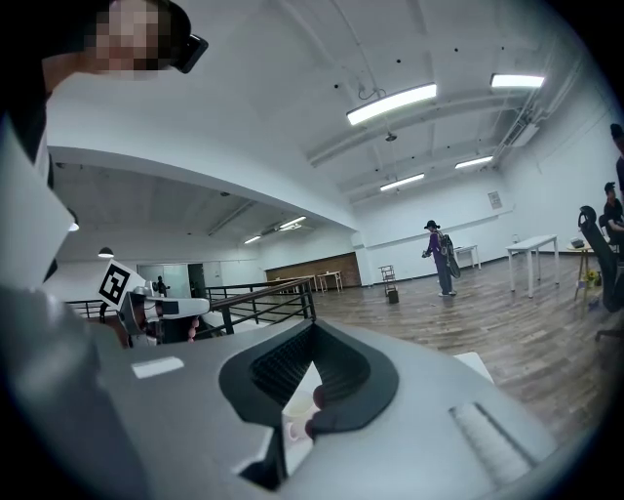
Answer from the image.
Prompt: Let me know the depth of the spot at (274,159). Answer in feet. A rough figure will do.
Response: 7 feet

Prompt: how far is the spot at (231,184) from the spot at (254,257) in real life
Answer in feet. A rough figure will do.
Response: 18 feet

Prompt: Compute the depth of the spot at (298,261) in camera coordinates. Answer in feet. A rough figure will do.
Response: 20 feet

